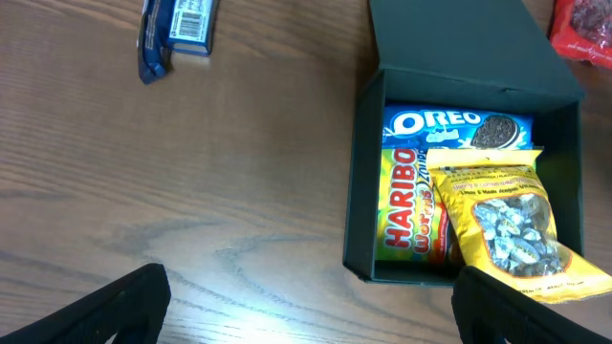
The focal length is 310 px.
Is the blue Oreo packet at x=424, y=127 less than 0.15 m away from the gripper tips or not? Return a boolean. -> false
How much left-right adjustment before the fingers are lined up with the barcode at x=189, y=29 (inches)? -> 4.7 in left
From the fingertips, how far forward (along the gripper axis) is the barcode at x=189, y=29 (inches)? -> approx. 10.6 in
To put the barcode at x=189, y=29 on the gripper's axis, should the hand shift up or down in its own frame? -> up
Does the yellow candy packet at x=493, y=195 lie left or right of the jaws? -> right
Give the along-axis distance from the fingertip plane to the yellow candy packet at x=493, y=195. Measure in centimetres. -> approx. 18.0 cm
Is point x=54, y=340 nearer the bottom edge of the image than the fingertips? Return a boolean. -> true
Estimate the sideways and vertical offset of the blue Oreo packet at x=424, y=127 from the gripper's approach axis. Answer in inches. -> 4.5 in right; 0.8 in down
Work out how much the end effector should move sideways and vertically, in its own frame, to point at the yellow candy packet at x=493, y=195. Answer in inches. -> 6.9 in right; 2.9 in down
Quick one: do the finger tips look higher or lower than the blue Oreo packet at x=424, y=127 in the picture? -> lower
